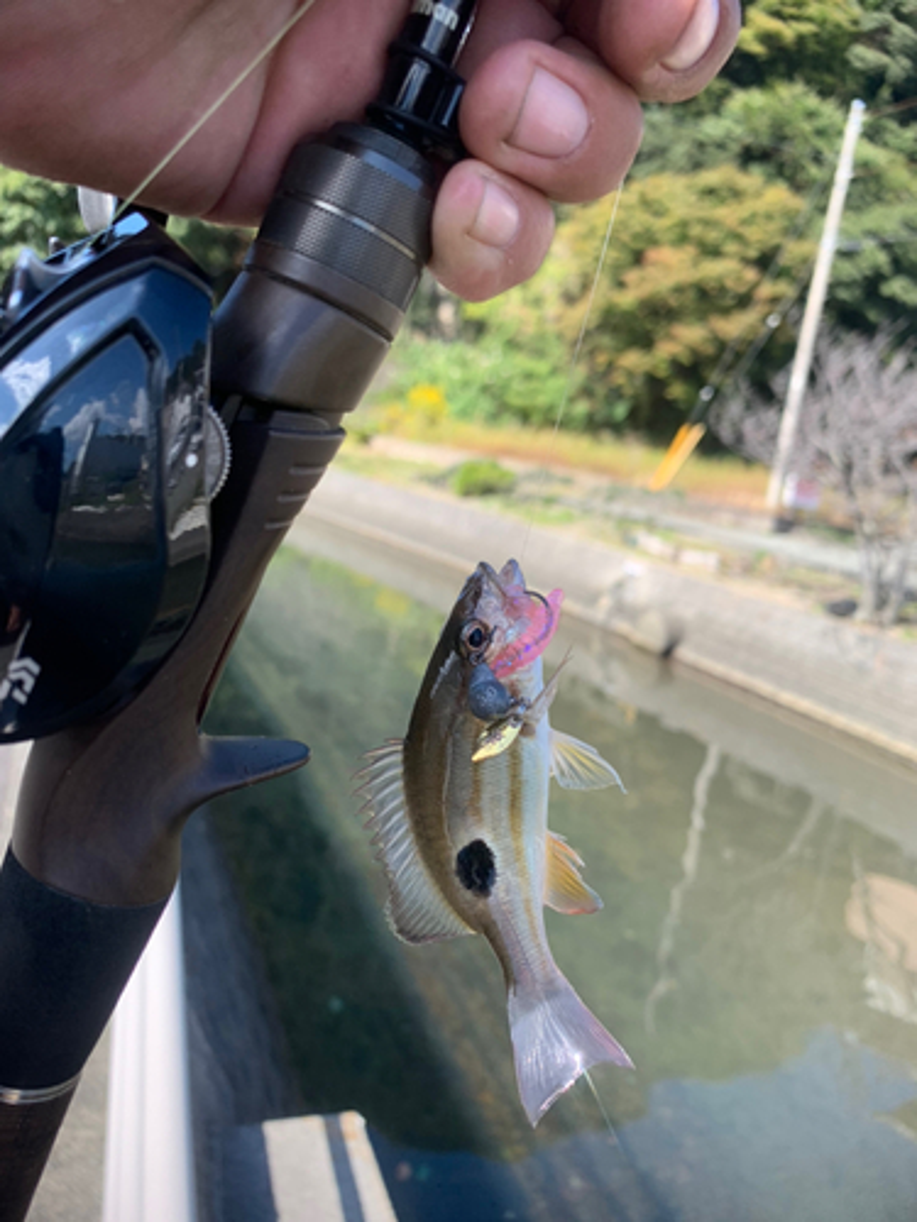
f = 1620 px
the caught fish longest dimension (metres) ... 0.114
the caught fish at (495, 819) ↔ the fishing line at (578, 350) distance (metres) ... 0.097
